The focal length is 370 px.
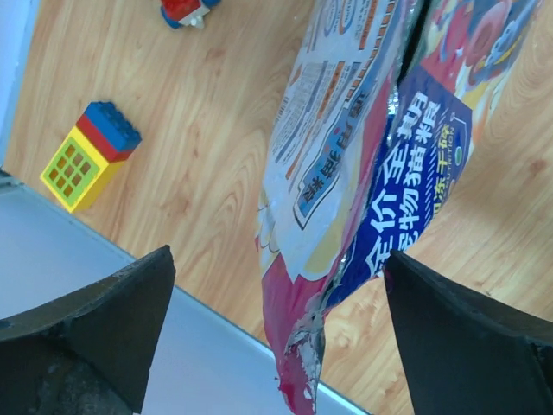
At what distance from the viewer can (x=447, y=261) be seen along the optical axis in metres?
0.40

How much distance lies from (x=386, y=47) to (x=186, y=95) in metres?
0.34

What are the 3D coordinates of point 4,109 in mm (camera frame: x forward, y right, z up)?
(529, -384, 138)

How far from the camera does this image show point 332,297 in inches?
5.72

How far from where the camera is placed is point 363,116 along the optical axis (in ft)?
0.45

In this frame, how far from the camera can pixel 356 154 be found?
0.439 ft

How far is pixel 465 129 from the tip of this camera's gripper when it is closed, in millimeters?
147

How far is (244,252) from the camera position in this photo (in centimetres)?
46.8

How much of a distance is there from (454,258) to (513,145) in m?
0.13

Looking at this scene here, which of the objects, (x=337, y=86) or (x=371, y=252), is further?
(x=337, y=86)

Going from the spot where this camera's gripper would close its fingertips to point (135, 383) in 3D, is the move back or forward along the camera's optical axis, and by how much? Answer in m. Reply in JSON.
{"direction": "back", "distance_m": 0.039}

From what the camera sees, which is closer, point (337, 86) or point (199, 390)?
point (337, 86)

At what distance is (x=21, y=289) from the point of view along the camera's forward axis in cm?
44.7

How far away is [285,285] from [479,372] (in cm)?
7.6

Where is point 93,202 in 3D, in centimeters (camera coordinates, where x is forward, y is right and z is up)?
(51.9, -25.3, 0.6)

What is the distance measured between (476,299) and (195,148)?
0.40 m

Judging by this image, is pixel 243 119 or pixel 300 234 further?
pixel 243 119

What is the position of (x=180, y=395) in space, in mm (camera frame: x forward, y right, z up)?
(427, -111, -216)

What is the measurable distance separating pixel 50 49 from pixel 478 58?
0.50 m

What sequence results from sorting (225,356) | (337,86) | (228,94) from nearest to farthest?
(337,86)
(228,94)
(225,356)

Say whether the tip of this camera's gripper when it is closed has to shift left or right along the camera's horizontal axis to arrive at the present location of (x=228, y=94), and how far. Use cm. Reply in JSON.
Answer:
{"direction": "left", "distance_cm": 5.5}

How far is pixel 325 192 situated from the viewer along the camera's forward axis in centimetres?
14.5

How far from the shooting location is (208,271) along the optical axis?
490mm

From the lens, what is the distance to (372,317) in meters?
0.44

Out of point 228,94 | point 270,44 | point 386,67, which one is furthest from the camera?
point 228,94

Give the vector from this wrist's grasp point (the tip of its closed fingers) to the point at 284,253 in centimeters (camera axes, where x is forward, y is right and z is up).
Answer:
(0.6, 0.3, 0.0)

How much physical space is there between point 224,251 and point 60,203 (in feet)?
0.87
